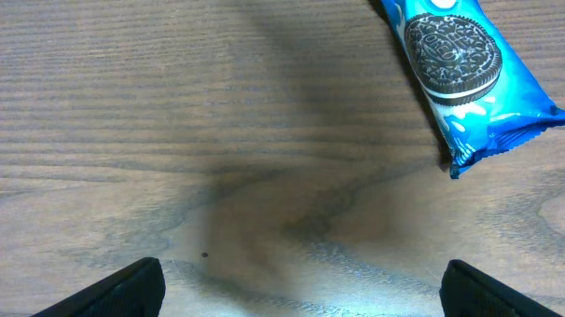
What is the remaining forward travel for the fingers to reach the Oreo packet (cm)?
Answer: 5.6
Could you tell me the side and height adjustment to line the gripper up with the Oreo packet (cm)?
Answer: right 8.4 / up 3.8
